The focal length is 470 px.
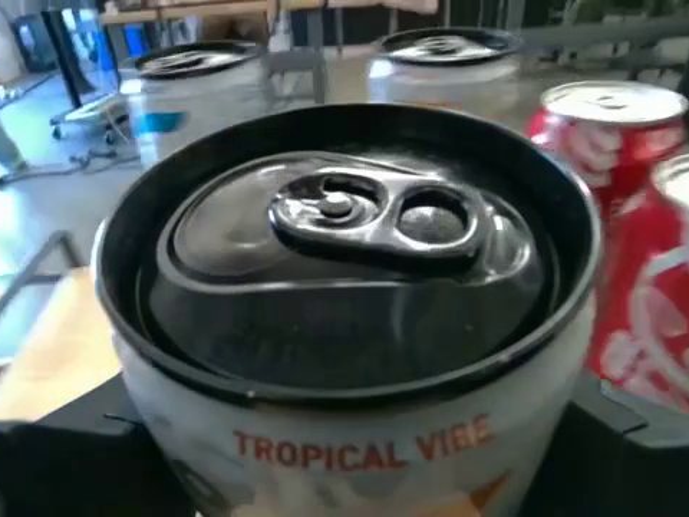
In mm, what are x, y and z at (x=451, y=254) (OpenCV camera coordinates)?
(13, 0, 61)

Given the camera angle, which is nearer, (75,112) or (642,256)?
(642,256)

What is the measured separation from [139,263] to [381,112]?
0.05 metres

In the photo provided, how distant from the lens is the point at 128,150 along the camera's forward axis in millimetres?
3090

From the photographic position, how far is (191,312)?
0.206 ft

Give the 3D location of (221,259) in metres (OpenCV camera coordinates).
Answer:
(-0.018, 0.000, 0.066)

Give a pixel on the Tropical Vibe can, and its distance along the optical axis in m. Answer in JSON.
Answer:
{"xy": [343, 287], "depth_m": 0.060}

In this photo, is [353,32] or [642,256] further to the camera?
[353,32]

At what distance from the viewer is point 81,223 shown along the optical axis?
2363mm

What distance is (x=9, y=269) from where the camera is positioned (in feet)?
6.80

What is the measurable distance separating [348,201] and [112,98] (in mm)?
3889

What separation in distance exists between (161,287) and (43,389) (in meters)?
0.24

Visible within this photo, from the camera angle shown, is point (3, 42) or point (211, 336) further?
point (3, 42)

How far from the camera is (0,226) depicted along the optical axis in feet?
7.81

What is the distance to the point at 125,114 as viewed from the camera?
128.49 inches

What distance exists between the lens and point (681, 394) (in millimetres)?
166

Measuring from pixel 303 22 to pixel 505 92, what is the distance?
301.7 cm

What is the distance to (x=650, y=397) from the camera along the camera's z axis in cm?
17.3
